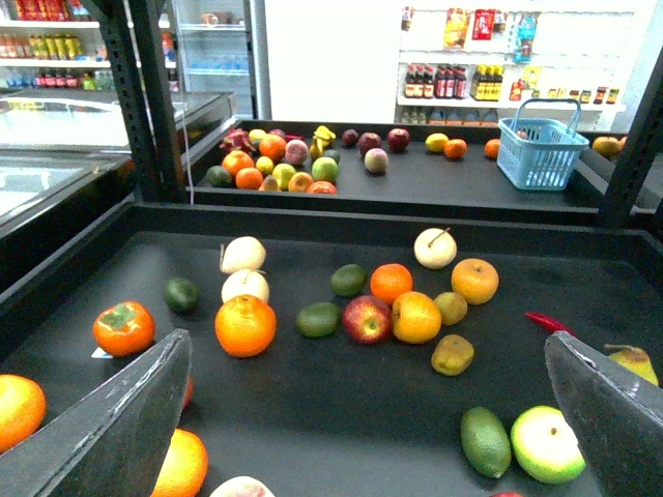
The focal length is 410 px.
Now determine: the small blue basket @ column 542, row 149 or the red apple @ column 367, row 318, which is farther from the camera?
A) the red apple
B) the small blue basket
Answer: B
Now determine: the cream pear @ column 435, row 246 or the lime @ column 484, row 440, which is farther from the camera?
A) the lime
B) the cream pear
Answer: B
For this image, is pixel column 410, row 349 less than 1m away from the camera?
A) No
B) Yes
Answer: B
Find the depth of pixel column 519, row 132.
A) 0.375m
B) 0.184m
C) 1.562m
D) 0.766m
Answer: C
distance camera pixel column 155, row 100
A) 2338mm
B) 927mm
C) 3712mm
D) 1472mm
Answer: B
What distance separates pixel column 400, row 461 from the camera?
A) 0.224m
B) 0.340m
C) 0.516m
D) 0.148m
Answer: C
